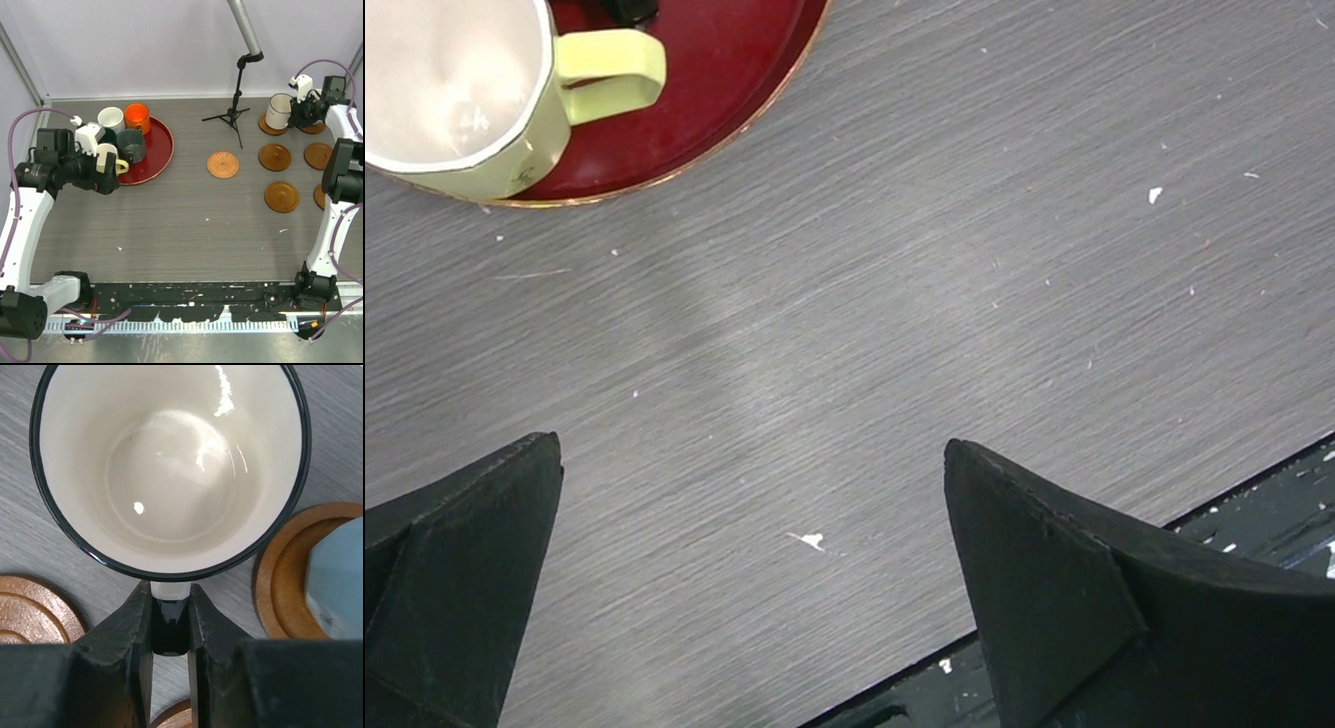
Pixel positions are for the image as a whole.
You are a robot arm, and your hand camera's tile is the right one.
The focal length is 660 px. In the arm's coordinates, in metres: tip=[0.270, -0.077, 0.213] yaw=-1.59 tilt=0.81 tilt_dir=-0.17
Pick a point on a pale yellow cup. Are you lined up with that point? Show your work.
Pale yellow cup: at (423, 76)
Where the gripper would land if lowered straight down: (697, 375)
Error right in the image ≈ -0.105 m
Error up in the image ≈ 0.117 m
Image right, in the arm's axes = (cos(yaw), sin(yaw)) = (cos(-1.59), sin(-1.59)) = (-0.019, -1.000)
Image up, in the arm's axes = (-sin(yaw), cos(yaw)) = (1.000, -0.019)
Move = error right × image right + error up × image up = -0.105 × (-0.019, -1.000) + 0.117 × (1.000, -0.019) = (0.119, 0.103) m
New position = tip + move = (0.270, -0.077) + (0.119, 0.103) = (0.389, 0.026) m
Length of the move = √(0.119² + 0.103²) = 0.157 m
Lined up (within 0.02 m)? 0.157 ≥ 0.02, so no
